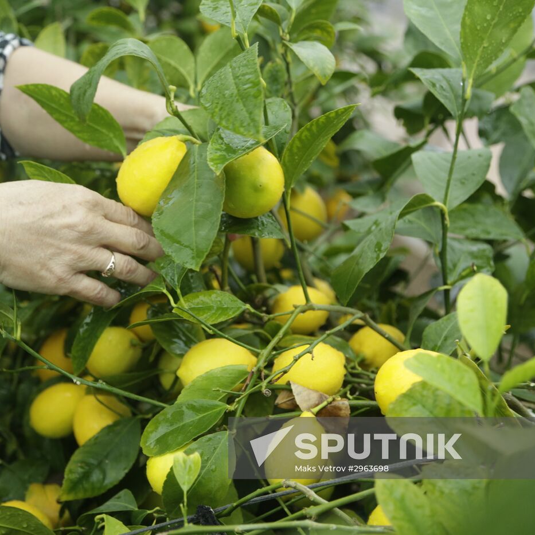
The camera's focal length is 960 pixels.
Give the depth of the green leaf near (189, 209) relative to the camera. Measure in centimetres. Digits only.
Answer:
61.2
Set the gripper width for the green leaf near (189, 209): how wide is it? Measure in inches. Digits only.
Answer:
1.6
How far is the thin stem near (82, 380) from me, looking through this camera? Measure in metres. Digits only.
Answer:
0.668
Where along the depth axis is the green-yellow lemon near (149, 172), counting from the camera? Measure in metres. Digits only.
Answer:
0.655
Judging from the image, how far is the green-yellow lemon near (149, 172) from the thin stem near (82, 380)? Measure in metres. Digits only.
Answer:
0.151
